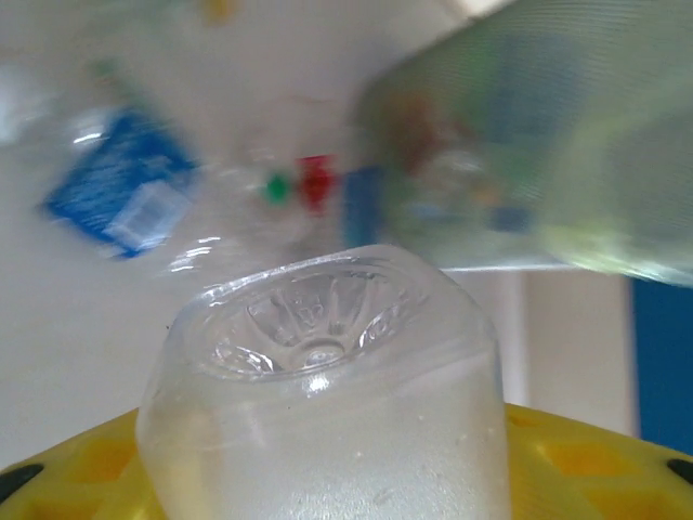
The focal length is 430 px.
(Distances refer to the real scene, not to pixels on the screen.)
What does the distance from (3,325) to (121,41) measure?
169mm

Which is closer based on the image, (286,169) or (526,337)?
(286,169)

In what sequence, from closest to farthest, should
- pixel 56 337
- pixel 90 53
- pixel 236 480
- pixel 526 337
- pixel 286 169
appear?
pixel 236 480 → pixel 56 337 → pixel 90 53 → pixel 286 169 → pixel 526 337

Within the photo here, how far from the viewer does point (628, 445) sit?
2.63 inches

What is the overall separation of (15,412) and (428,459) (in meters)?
0.219

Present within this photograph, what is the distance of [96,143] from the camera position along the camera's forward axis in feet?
0.589

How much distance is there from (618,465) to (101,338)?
0.240 meters

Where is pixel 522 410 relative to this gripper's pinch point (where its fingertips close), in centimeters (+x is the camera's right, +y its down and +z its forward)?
(3.1, -0.7, -1.4)

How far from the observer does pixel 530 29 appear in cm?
27.0

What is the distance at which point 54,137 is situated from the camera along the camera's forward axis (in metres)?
0.220

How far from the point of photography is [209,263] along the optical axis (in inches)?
10.98

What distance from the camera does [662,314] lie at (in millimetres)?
589

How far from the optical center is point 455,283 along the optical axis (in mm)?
485

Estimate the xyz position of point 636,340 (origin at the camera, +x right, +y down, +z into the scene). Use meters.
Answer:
(0.415, 0.117, 0.605)

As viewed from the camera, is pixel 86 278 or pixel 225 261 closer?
pixel 86 278

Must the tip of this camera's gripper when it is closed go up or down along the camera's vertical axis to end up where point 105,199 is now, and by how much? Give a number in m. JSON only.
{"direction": "up", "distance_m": 0.061}

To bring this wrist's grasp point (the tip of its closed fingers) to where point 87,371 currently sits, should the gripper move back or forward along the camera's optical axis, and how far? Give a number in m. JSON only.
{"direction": "forward", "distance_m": 0.129}

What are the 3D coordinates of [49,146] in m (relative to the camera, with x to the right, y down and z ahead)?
(-0.154, -0.058, 0.218)

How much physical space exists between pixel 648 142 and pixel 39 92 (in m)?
0.317

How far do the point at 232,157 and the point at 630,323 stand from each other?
61.9 cm

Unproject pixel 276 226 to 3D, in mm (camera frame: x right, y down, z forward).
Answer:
(-46, -21, 278)

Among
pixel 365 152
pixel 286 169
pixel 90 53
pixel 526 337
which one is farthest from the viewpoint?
pixel 526 337

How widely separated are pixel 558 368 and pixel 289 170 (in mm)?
563

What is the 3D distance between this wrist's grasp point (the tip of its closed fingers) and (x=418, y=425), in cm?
2.8

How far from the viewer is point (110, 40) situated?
24.4 centimetres

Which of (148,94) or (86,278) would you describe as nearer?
(86,278)

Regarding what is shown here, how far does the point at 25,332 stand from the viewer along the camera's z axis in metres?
0.205
